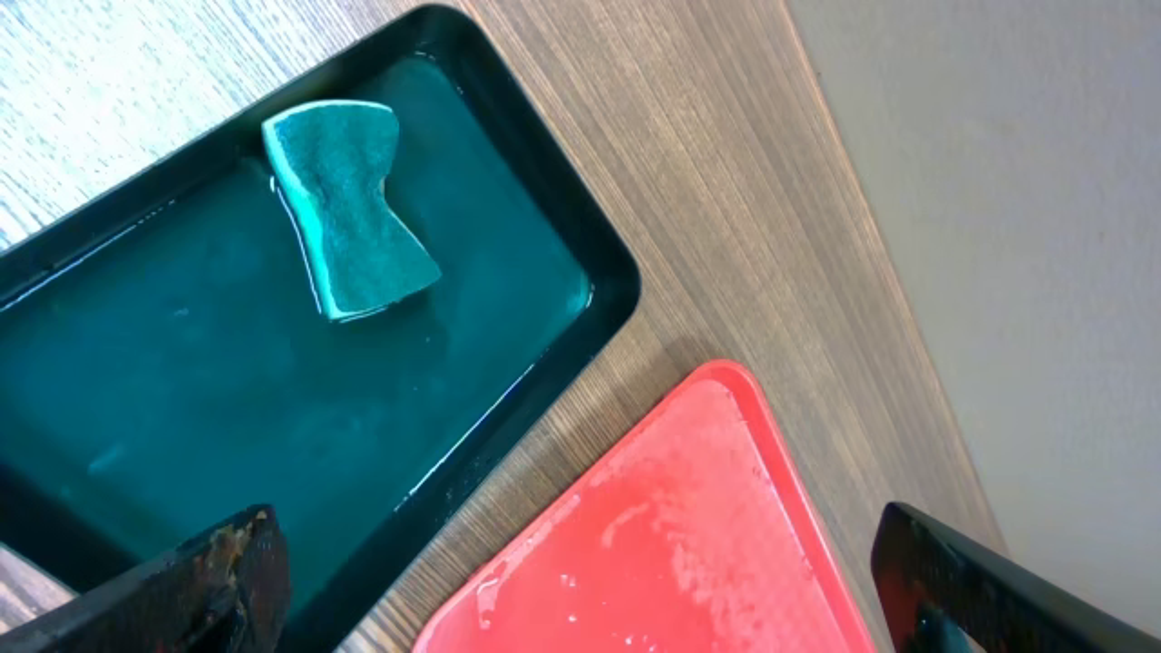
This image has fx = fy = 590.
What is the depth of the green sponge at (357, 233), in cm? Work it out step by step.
True size ≈ 8.9 cm
Opposite edges: (320, 102), (380, 311)
Size in the image = √((380 - 320)² + (311 - 102)²) = 217 px
Depth = focal length × true size / size in the image = 590 × 8.9 / 217 = 24.2 cm
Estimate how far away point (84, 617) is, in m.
0.061
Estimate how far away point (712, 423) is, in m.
0.418
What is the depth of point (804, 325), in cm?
48.3
